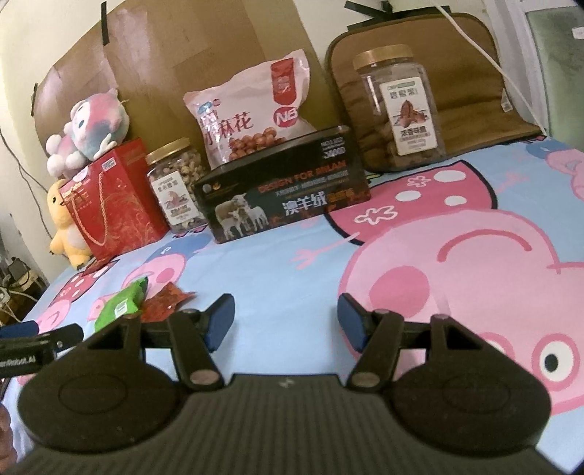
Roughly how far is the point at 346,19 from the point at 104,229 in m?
0.604

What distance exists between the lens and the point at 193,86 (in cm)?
44.1

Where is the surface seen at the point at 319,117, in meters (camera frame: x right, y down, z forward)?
(0.058, -0.207, 0.447)

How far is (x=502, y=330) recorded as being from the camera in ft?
0.339

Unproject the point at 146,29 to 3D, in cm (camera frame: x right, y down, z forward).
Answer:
(-28.4, -41.9, 37.8)

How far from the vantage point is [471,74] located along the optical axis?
355 millimetres

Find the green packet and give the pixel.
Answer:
(118, 305)

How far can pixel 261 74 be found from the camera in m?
0.404

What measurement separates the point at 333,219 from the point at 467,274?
0.158 metres

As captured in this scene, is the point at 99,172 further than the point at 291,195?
Yes

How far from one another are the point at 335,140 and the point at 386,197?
8.2 centimetres

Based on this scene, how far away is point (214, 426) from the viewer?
0.041m

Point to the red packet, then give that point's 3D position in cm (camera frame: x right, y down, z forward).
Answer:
(162, 302), at (-11.8, 6.4, 23.6)

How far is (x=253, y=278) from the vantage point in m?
0.236

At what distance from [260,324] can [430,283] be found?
11.7 centimetres

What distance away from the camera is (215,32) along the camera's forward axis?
1.266ft

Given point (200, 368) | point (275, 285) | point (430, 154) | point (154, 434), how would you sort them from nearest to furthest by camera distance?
1. point (154, 434)
2. point (200, 368)
3. point (275, 285)
4. point (430, 154)

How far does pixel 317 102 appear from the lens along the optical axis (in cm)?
43.6

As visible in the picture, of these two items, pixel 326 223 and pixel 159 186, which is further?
pixel 159 186
